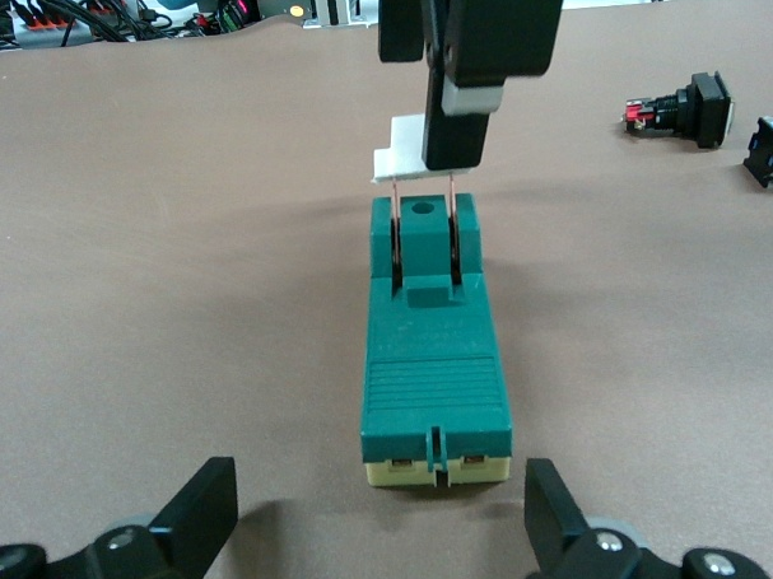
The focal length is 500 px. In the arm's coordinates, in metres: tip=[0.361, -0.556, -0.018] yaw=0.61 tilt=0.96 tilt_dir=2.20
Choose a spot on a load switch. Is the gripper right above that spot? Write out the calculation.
Load switch: at (434, 359)
Where the gripper would land: (380, 487)
Gap right in the picture ≈ 0.020 m
Gap up in the picture ≈ 0.021 m
Picture right, in the arm's axes = (cos(yaw), sin(yaw)) = (cos(0.61), sin(0.61)) = (0.820, 0.573)
Picture up, in the arm's axes = (-sin(yaw), cos(yaw)) = (-0.573, 0.820)
Move = gap right * picture right + gap up * picture up = 0.020 * (0.820, 0.573) + 0.021 * (-0.573, 0.820) = (0.004, 0.029) m
Goal = tip + move = (0.361, -0.556) + (0.004, 0.029) = (0.365, -0.527) m
Distance to move = sqrt(0.004^2 + 0.029^2) = 0.029 m
Lined up (within 0.02 m)? 0.029 >= 0.02, so no
